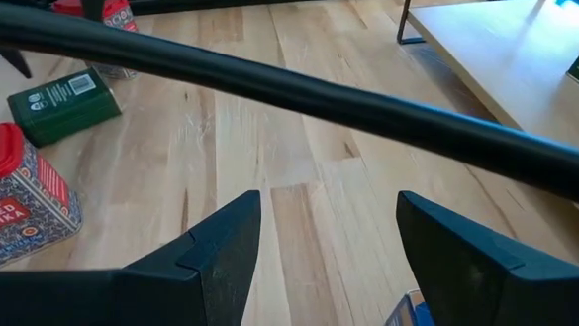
Prompt: the black bar at (434, 128) less than 4 in from the end effector fingertips
Reply YES or NO.
Response: YES

